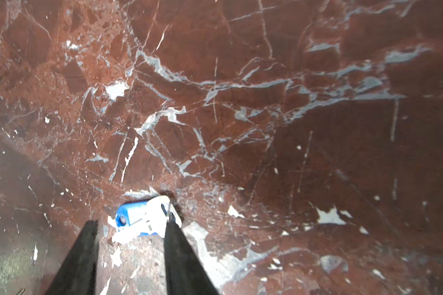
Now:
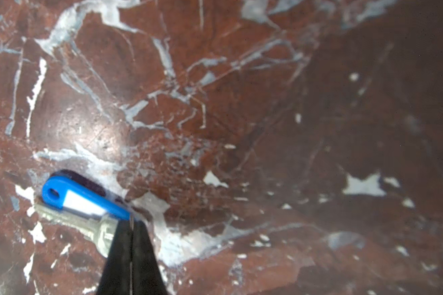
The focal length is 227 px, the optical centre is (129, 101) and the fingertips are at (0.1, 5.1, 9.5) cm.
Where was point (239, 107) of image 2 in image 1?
[241, 163]
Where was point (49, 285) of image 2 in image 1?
out of view
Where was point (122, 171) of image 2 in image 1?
[177, 206]
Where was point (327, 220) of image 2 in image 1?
[315, 245]
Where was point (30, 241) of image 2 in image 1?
[110, 265]
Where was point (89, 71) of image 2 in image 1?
[160, 144]
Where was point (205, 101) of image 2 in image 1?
[222, 160]
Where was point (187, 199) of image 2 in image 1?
[219, 227]
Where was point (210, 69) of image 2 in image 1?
[223, 143]
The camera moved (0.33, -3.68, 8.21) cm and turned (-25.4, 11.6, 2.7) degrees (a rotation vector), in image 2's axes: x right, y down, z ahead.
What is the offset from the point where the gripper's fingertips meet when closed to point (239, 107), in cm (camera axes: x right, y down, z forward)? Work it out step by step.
Match in image 1: (241, 163)
Lens distortion: small
Corrected for the turn = (241, 163) rotated by (25.4, -11.6, -2.7) degrees = (187, 56)
Shift in x = 187 - 239 = -52 px
Pixels from centre = 187 - 129 = 58 px
Depth = (focal length · move right - pixels from centre · move ahead) / shift = (227 · 0.33 - 58 · 8.21) / (-52) = (74.91 - 476.18) / (-52) = -401.27 / (-52) = 7.7 cm
Right of the camera = (x - centre x) · depth / focal length = (239 - 129) · 7.7 / 227 = 3.7 cm
Down from the camera = (y - centre y) · depth / focal length = (107 - 101) · 7.7 / 227 = 0.2 cm
From the fingertips = (right, down, depth) - fingertips = (3.7, 0.2, 7.7) - (0.1, 5.1, 9.5) = (3.6, -4.9, -1.8) cm
Would the fingertips close on that exact spot? no
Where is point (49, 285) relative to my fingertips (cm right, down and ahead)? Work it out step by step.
Match in image 1: out of view, so can't triangulate
Estimated depth ≈ 13.2 cm
Right of the camera ≈ -4.6 cm
Down from the camera ≈ 10.0 cm
From the fingertips = (right, down, depth) - fingertips = (-4.6, 10.0, 13.2) - (0.1, 5.1, 9.5) = (-4.7, 4.9, 3.7) cm
Would the fingertips close on that exact spot? no
